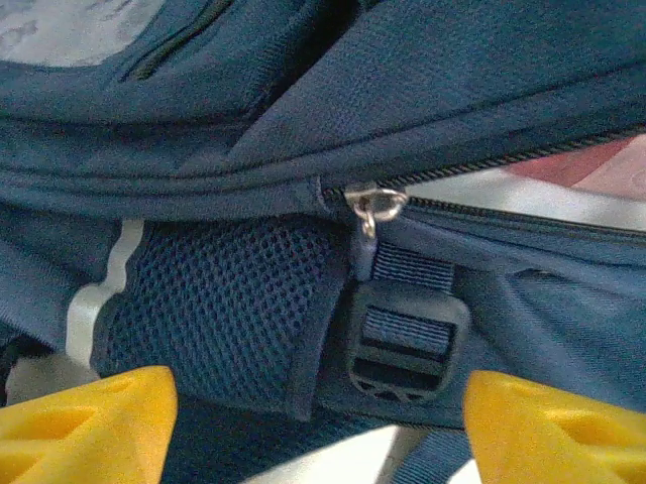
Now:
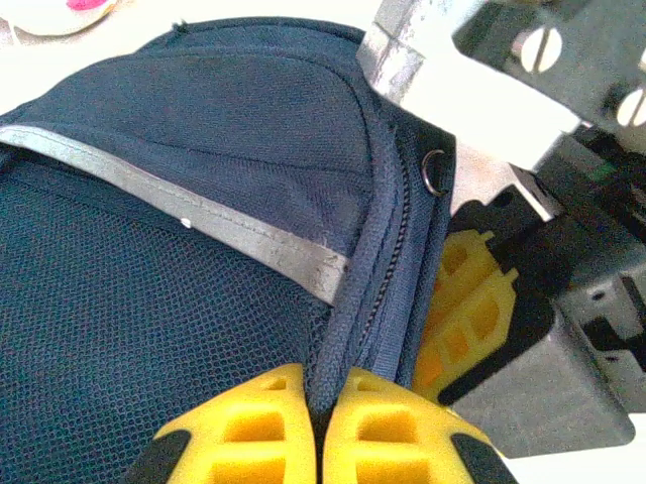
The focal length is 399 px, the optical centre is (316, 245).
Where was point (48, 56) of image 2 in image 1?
out of view
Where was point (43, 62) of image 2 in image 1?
out of view
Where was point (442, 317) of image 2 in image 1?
moved
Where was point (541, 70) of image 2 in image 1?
out of view
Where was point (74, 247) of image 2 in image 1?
out of view
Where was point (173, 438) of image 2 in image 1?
on the gripper
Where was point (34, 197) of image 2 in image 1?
out of view
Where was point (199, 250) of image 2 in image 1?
out of view
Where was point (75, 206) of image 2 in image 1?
out of view
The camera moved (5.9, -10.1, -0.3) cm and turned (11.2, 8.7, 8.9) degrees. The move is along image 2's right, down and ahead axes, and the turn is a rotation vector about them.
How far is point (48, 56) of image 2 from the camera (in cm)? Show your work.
Same point in image 1: out of view, so can't triangulate
Depth by eye ~ 34.3 cm
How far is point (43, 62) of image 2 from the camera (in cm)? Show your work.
Same point in image 1: out of view, so can't triangulate
Depth by eye ~ 34.0 cm
